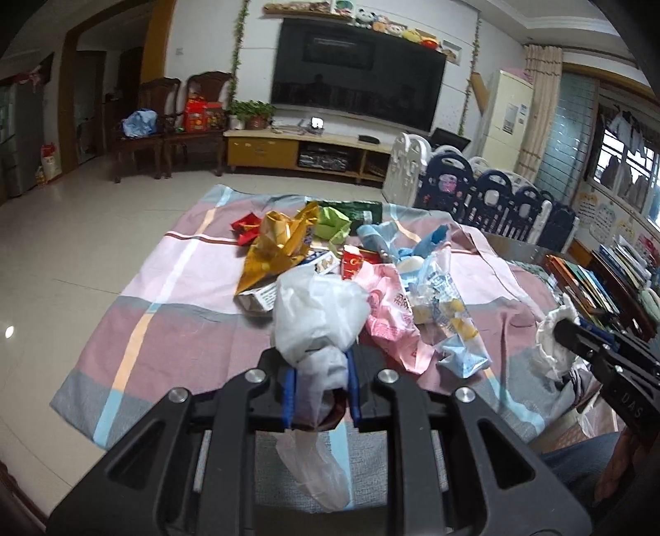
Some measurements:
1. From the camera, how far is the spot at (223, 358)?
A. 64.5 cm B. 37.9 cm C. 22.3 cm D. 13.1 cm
C
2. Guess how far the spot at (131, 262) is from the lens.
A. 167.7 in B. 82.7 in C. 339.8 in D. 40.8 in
D
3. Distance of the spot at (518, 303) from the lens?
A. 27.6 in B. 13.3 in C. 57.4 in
B
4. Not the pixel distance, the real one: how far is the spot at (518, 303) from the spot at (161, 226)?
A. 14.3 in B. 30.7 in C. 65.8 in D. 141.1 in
C
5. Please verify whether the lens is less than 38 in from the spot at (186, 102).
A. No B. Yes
A
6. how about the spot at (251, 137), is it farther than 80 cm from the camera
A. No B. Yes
B
